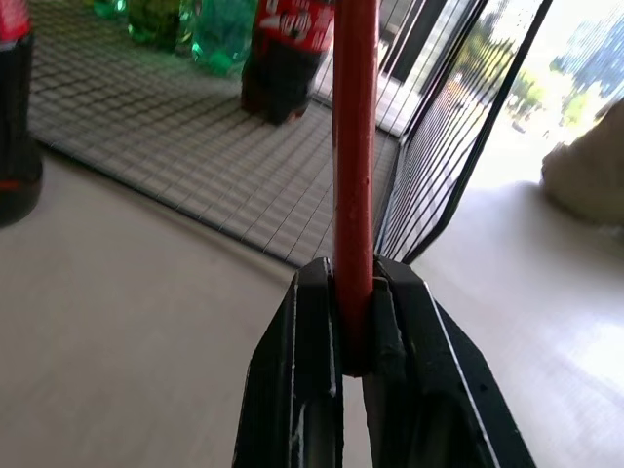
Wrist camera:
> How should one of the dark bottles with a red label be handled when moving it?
Grip it firmly, keep it upright and avoid shaking
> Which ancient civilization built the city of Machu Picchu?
The Inca
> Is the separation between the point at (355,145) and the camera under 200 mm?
Yes
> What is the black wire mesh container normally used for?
Holding or storing items
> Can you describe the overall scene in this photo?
A black gripper holds a long red rod upright above a pale, smooth surface. Behind it is a black wire mesh container, with dark bottles with red labels and some green bottles around it. Bright daylight and a blurry outdoor view appear at the upper right.
